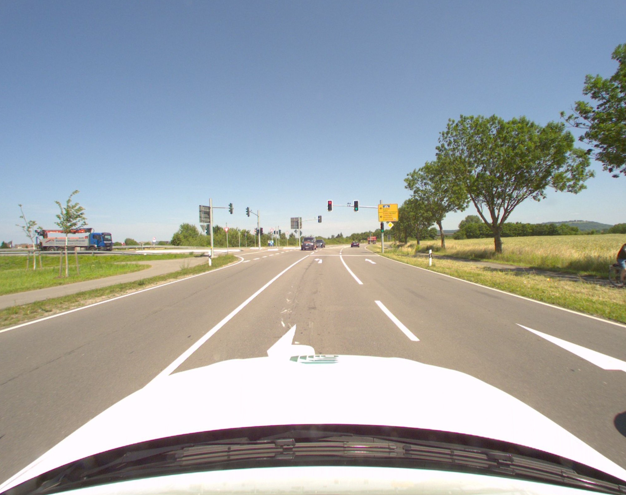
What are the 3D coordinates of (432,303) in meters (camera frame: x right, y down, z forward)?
(2.81, 1.30, 7.15)

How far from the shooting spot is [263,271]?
1511 cm

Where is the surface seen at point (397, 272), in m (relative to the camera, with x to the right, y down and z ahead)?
(3.97, 1.15, 14.24)

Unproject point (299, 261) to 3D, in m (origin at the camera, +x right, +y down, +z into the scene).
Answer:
(-1.03, 0.99, 22.43)

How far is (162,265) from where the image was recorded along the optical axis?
77.4ft

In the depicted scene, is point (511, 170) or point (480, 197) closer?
point (511, 170)

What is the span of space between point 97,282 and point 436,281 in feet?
49.4

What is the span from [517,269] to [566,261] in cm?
311

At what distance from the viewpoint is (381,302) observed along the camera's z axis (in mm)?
7422

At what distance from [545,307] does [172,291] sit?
10.1 m

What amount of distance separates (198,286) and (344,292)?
17.3ft

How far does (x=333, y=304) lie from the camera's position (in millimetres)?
7200

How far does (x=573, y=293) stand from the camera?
8.79m

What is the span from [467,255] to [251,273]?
2419cm

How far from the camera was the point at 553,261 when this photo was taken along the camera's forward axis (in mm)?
18648

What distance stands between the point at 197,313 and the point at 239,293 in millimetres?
2391

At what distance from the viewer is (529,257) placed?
2127 cm

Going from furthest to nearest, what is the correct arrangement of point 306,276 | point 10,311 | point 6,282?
point 6,282 > point 306,276 > point 10,311

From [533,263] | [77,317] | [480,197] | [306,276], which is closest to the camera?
[77,317]

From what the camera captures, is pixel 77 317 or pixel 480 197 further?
pixel 480 197

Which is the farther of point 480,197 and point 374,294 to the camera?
point 480,197

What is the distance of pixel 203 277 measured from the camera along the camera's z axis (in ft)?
42.6

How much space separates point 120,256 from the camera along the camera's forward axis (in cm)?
3632
